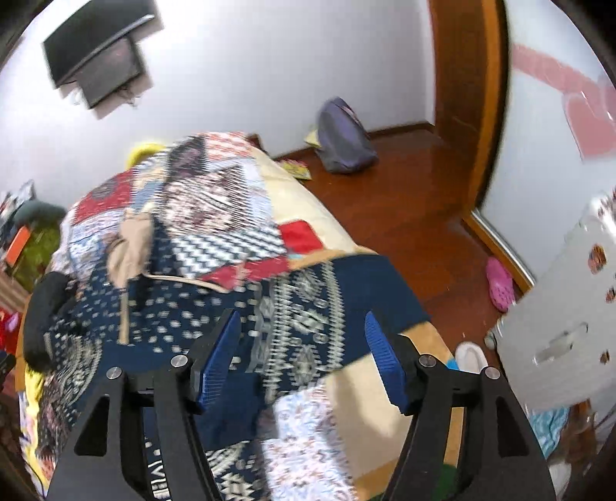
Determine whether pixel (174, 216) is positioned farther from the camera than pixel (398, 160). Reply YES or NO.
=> NO
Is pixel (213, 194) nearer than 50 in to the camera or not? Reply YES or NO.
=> YES
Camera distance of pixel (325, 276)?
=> 12.5 in
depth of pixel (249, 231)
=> 17.9 in
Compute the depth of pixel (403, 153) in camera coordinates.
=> 56.0 in
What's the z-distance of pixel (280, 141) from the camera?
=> 56.9 in
